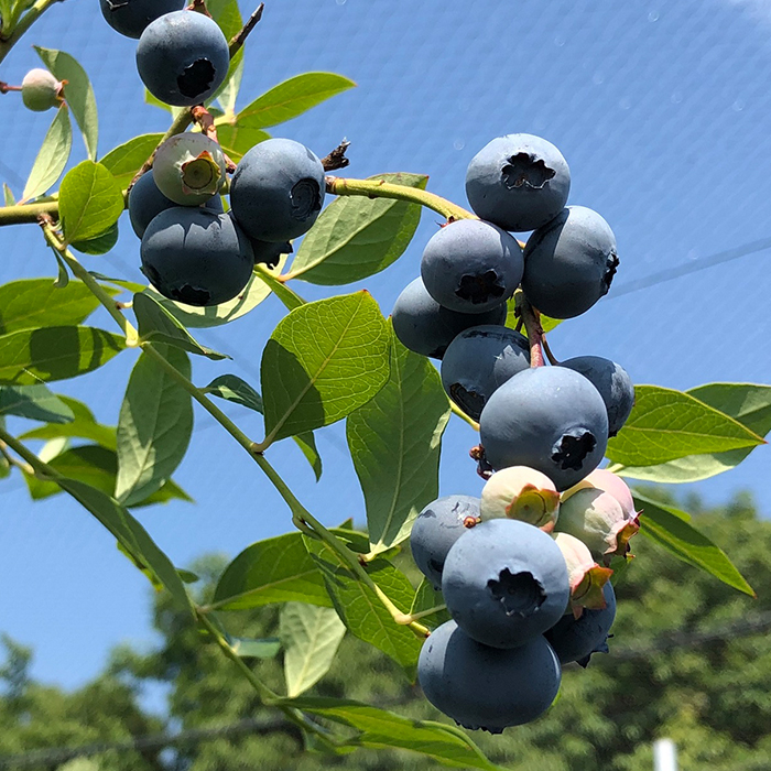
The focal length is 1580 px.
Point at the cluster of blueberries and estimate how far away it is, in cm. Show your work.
Pixel: (524, 438)
Edge pixels: (516, 725), (520, 134)
Span in pixels = sqrt((520 - 516)**2 + (725 - 134)**2) = 591 px
True span ~ 7.1 cm
Distance = focal length * true span / span in pixels = 1580 * 7.1 / 591 = 19.0 cm
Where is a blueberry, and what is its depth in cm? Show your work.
Pixel: (487, 680)
Edge pixels: (417, 668), (557, 691)
Span in pixels = sqrt((557 - 417)**2 + (691 - 668)**2) = 142 px
True span ~ 1.7 cm
Distance = focal length * true span / span in pixels = 1580 * 1.7 / 142 = 18.9 cm
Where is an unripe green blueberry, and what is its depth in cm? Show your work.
Pixel: (189, 169)
Edge pixels: (166, 197), (212, 139)
Span in pixels = sqrt((212 - 166)**2 + (197 - 139)**2) = 74 px
True span ~ 1.0 cm
Distance = focal length * true span / span in pixels = 1580 * 1.0 / 74 = 21.4 cm
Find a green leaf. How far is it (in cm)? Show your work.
Pixel: (399, 446)
Edge pixels: (383, 550), (412, 354)
Span in pixels = sqrt((412 - 383)**2 + (550 - 354)**2) = 198 px
True span ~ 3.1 cm
Distance = focal length * true span / span in pixels = 1580 * 3.1 / 198 = 24.7 cm
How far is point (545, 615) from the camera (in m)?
0.181
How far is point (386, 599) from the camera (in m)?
0.243
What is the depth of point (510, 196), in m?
0.211
